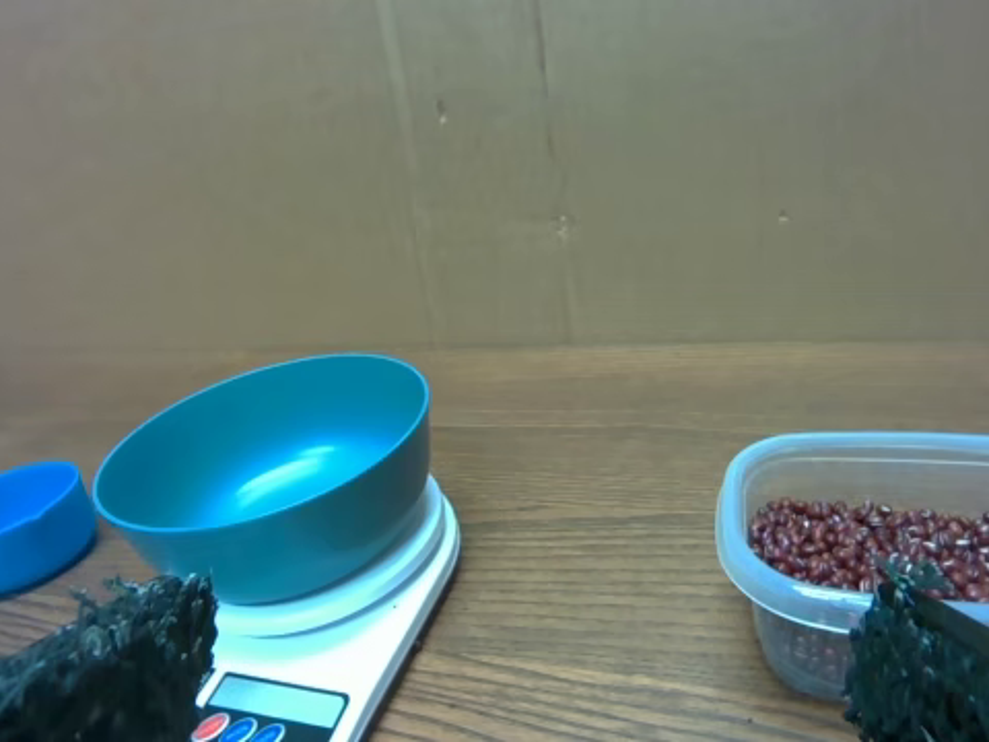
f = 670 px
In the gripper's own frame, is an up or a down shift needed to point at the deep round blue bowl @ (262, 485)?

Down.

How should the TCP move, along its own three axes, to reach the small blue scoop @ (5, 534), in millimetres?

Left by 317 millimetres, then down by 179 millimetres, then forward by 238 millimetres.

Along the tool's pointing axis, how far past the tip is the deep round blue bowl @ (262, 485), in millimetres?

265 millimetres.

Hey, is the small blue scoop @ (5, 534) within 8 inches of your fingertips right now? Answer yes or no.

No.

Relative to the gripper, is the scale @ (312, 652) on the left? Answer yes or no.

Yes.

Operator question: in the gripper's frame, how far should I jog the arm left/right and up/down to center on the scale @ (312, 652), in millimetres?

Left by 108 millimetres, then down by 177 millimetres.

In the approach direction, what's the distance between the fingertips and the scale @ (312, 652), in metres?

0.153 metres.

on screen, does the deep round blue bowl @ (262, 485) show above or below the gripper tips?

Above.

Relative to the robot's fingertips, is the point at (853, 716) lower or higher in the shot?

Lower.

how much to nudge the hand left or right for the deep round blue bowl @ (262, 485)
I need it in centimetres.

Left by 17.2 centimetres.

